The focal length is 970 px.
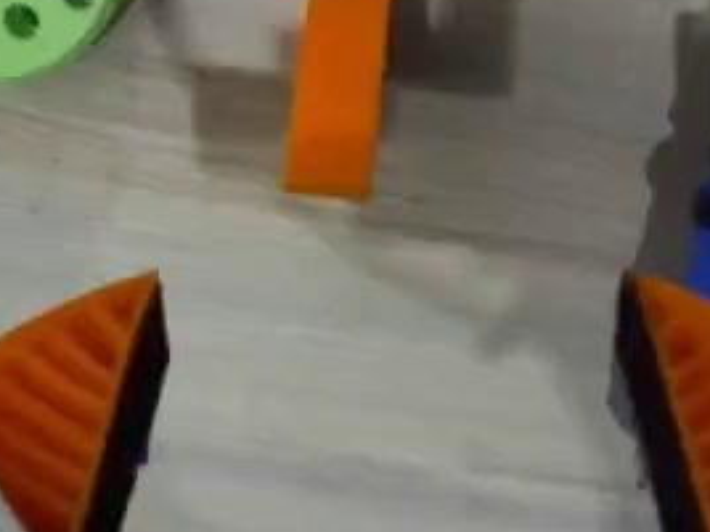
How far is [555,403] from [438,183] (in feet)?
0.311

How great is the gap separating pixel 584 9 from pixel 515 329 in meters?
0.110

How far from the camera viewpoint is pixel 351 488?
1.205 feet

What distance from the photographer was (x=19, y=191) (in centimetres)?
31.6

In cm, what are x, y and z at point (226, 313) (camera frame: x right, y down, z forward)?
(-4.4, 1.6, 33.4)

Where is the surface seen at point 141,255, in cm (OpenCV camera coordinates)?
(-7.1, -0.4, 32.5)

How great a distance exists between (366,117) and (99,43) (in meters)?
0.115

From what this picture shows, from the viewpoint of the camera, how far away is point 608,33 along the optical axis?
11.09 inches

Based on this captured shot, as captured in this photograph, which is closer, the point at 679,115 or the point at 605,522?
the point at 679,115

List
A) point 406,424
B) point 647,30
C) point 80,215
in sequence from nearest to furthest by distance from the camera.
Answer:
point 647,30
point 80,215
point 406,424

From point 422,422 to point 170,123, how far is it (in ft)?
0.455

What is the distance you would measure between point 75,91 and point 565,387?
0.191 meters

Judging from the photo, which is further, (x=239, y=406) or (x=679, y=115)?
(x=239, y=406)

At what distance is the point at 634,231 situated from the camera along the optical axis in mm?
311

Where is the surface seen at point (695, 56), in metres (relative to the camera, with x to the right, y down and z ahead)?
(0.100, -0.062, 0.283)

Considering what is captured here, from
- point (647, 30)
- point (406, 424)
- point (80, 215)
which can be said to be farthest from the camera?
point (406, 424)

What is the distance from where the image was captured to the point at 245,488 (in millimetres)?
370

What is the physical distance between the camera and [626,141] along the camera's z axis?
0.297 m

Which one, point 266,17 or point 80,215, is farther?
point 80,215

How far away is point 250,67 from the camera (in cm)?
29.2

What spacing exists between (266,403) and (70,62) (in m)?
0.136

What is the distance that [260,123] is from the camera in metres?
0.301

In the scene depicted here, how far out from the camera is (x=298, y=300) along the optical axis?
330 millimetres
